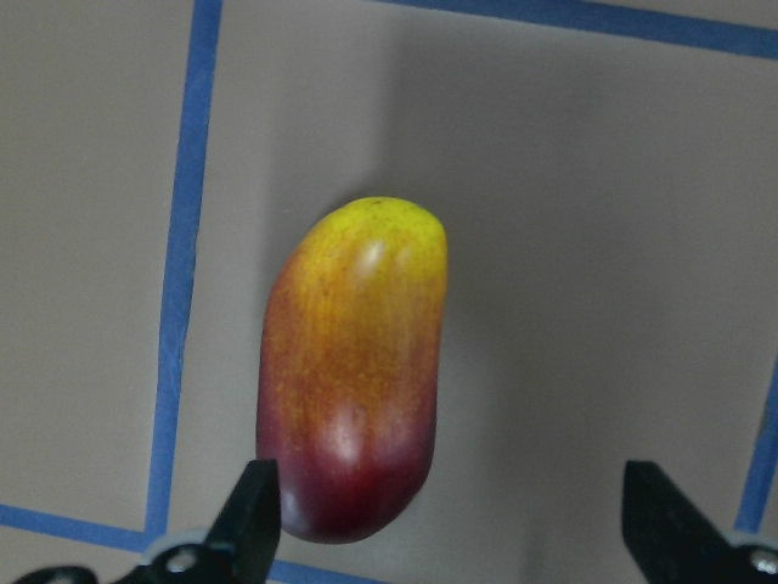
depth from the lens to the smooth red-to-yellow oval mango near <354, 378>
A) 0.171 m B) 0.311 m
A
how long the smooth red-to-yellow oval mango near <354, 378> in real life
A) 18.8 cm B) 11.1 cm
B
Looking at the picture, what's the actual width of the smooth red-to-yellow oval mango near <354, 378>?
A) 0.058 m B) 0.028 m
A
